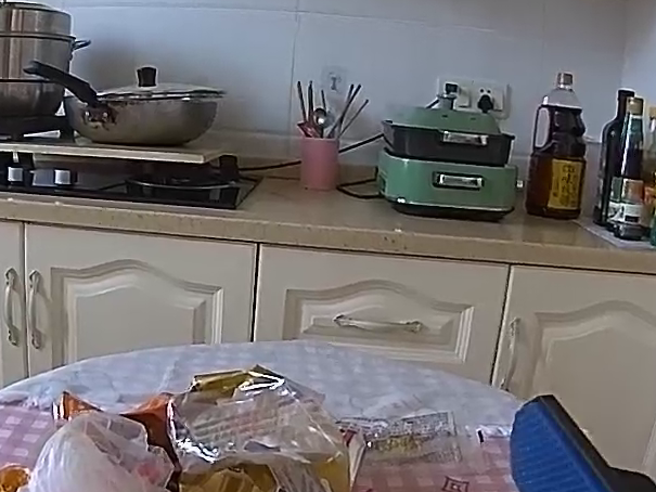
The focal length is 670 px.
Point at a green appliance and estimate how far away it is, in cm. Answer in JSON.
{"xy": [444, 162], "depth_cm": 111.6}
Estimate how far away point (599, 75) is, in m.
1.46
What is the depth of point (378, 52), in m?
1.53
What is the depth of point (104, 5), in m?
1.61
